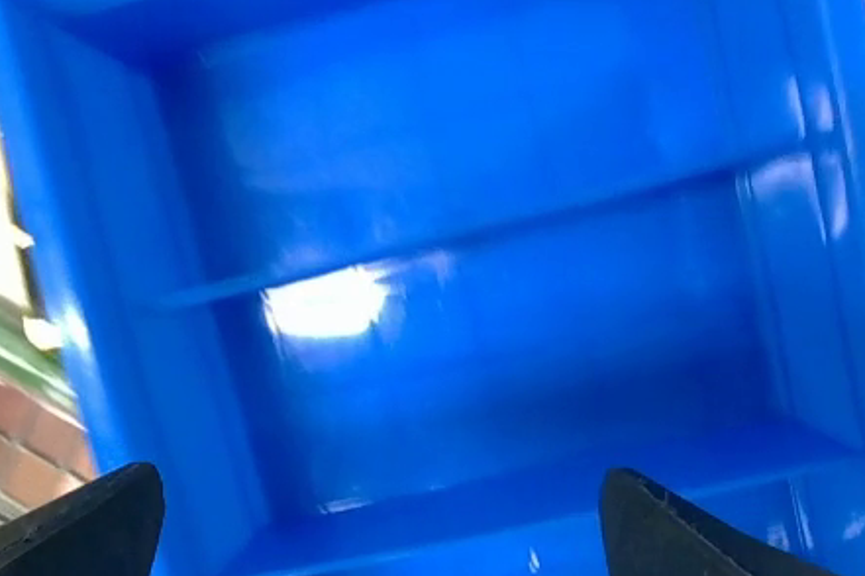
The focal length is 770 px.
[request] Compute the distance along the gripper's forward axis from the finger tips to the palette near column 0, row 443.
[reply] 8.4 cm
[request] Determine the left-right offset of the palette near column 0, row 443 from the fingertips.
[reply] Left 14.6 cm
